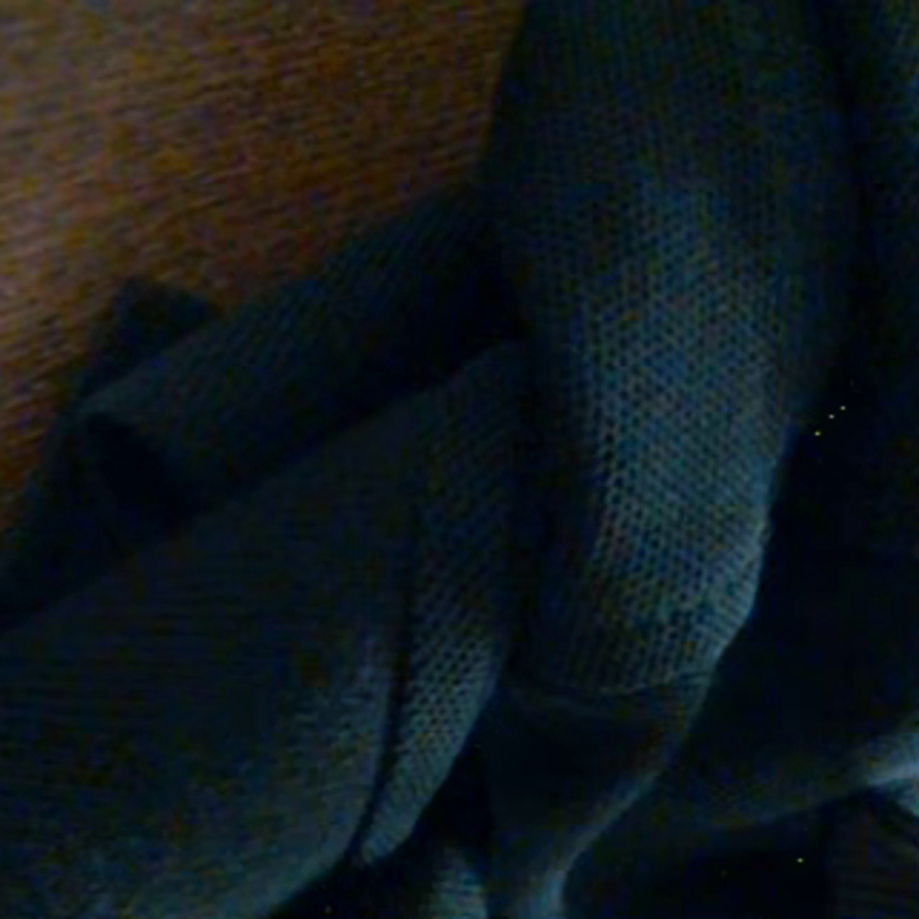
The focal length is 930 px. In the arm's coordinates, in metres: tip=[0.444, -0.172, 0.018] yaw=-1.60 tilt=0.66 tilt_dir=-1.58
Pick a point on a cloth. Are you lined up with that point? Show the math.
Cloth: at (611, 525)
Spot straight below the gripper: (401, 846)
Offset right in the image ≈ 0.008 m
Offset up in the image ≈ 0.040 m
Image right, in the arm's axes = (cos(yaw), sin(yaw)) = (cos(-1.60), sin(-1.60)) = (-0.029, -1.000)
Image up, in the arm's axes = (-sin(yaw), cos(yaw)) = (1.000, -0.029)
Move = offset right * image right + offset up * image up = 0.008 * (-0.029, -1.000) + 0.040 * (1.000, -0.029) = (0.040, -0.009) m
New position = tip + move = (0.444, -0.172) + (0.040, -0.009) = (0.484, -0.181) m
Length of the move = sqrt(0.040^2 + (-0.009)^2) = 0.041 m
Lined up (within 0.02 m)? 0.041 >= 0.02, so no
